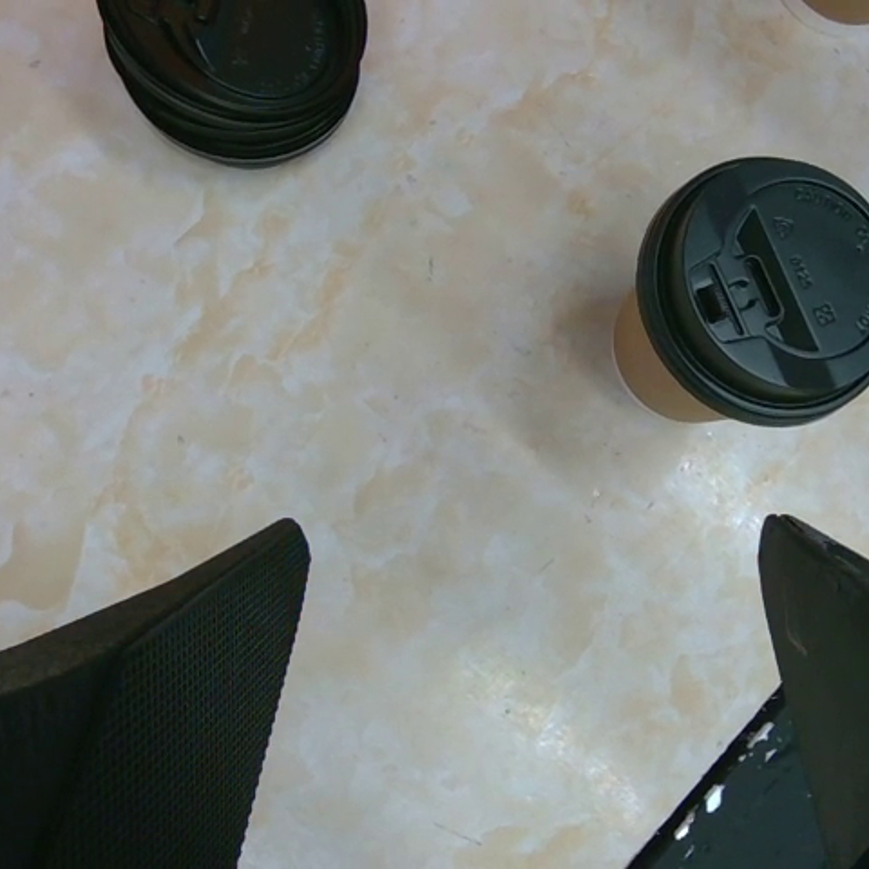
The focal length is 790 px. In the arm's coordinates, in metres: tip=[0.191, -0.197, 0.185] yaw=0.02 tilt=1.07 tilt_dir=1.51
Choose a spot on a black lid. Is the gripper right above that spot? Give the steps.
Black lid: at (766, 263)
Spot straight below the gripper: (466, 562)
Gap right in the picture ≈ 0.084 m
Gap up in the picture ≈ 0.089 m
Picture right, in the arm's axes = (cos(yaw), sin(yaw)) = (cos(0.02), sin(0.02)) = (1.000, 0.020)
Picture up, in the arm's axes = (-sin(yaw), cos(yaw)) = (-0.020, 1.000)
Move = gap right × picture right + gap up × picture up = 0.084 × (1.000, 0.020) + 0.089 × (-0.020, 1.000) = (0.082, 0.091) m
Target = tip + move = (0.191, -0.197) + (0.082, 0.091) = (0.273, -0.106) m
Length of the move = √(0.082² + 0.091²) = 0.122 m
Lined up (within 0.02 m)? 0.122 ≥ 0.02, so no
